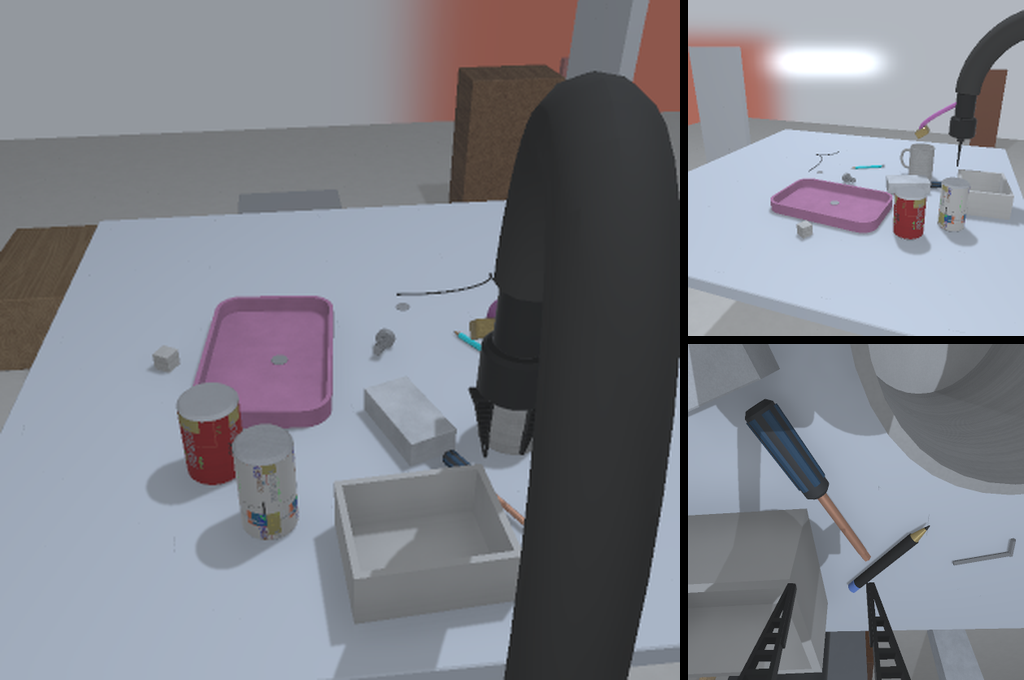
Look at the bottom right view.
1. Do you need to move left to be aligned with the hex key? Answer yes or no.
No
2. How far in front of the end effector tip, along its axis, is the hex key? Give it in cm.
7.3
